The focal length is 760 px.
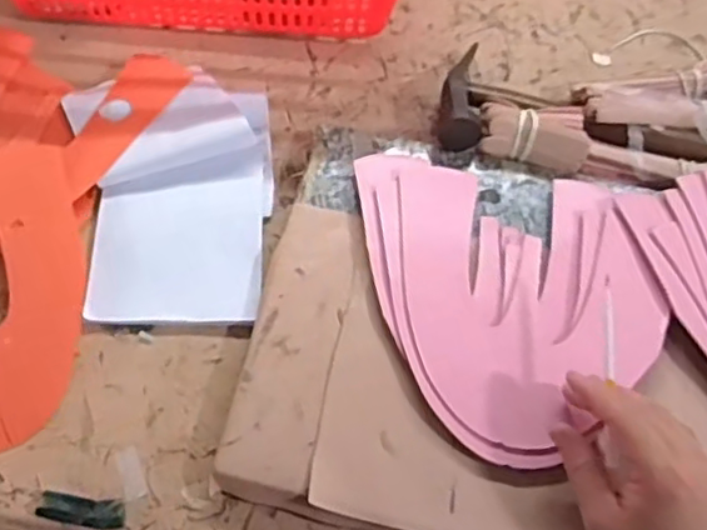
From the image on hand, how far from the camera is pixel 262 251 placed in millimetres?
564

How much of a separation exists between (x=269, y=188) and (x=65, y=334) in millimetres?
191

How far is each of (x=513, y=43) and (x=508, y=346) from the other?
335 millimetres

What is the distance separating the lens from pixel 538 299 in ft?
1.74

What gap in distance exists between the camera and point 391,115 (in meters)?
0.66

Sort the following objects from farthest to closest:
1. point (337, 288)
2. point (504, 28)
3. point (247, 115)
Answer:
point (504, 28)
point (247, 115)
point (337, 288)

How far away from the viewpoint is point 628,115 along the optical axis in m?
0.64

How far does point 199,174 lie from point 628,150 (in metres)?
0.34

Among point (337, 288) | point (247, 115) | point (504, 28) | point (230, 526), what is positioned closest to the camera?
point (230, 526)

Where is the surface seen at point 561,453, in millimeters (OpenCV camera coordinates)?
(117, 108, 459)

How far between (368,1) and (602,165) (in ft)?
0.76

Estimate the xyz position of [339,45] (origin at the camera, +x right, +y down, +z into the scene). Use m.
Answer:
(-0.016, -0.203, 0.694)

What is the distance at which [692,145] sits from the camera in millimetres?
634

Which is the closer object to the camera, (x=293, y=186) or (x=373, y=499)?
(x=373, y=499)

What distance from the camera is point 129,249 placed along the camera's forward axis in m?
0.55

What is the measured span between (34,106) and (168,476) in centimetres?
33.1

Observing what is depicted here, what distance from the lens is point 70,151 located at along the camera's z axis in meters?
0.57

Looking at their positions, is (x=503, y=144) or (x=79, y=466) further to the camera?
(x=503, y=144)

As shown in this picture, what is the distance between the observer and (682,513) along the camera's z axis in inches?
15.97

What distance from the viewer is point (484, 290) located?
1.747 ft

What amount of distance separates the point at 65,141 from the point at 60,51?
0.406ft

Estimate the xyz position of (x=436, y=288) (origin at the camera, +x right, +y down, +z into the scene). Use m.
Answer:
(0.053, 0.015, 0.528)

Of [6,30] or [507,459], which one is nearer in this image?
[507,459]
